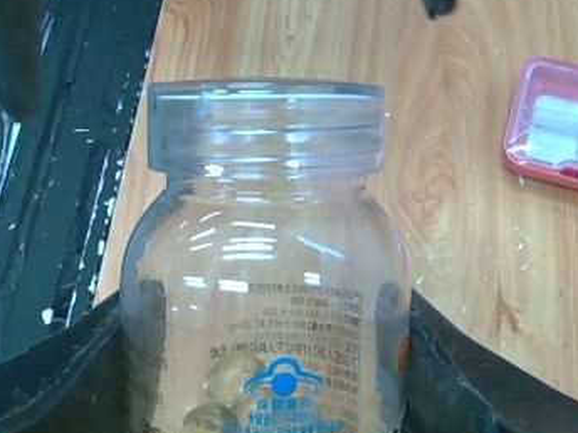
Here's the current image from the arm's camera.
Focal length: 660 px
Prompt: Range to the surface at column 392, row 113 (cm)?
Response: approximately 35.8 cm

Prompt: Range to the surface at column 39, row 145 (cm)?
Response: approximately 36.1 cm

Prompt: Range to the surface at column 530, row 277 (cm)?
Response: approximately 32.0 cm

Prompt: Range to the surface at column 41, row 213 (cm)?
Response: approximately 34.6 cm

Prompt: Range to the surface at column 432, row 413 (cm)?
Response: approximately 9.5 cm

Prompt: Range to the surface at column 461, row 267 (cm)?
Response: approximately 32.4 cm

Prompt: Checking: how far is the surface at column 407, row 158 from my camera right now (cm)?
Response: approximately 34.8 cm

